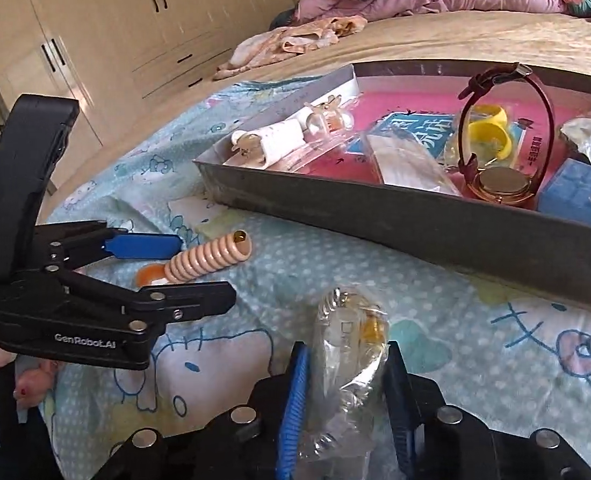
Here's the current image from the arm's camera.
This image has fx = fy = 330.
> Kindly provide the distance between the point at 441,268 and the point at 352,8. Give it in cm.
145.9 centimetres.
> Am I right that the point at 441,268 is closer to the camera than the point at 314,281, or not?
Yep.
> How far back from the lens is the point at 134,97? Give it in cm.
185.8 centimetres.
> How far does the point at 125,115 lie from the point of view of this shot? Give it in cm.
185.6 centimetres.
> how far away is the point at 338,466 from the camera in this shot
Give it in cm.
8.9 centimetres.
> What's the depth of the point at 131,122 in this frame? Give it in cm.
190.2 centimetres.
> Give me the range from the camera to the point at 352,8. Give it in cm.
116.0 centimetres.
